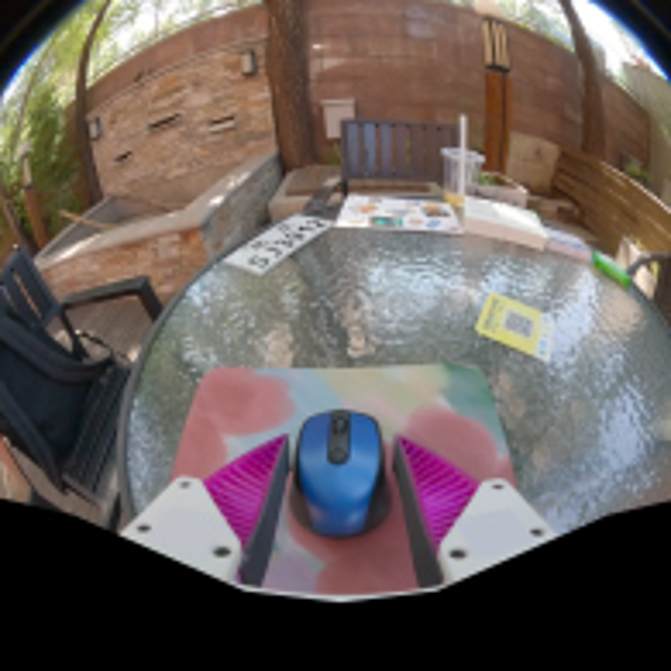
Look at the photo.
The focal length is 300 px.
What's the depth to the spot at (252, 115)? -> About 2.35 meters from the camera.
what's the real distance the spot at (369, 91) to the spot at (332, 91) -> approx 0.39 meters
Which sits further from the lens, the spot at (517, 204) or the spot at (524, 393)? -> The more distant is the spot at (517, 204).
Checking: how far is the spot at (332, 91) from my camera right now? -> About 2.35 meters from the camera.
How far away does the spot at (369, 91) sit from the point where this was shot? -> Around 2.33 meters.
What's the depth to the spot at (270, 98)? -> I'd say 2.22 meters.
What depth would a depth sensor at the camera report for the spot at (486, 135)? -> The spot at (486, 135) sits about 1.64 meters away.
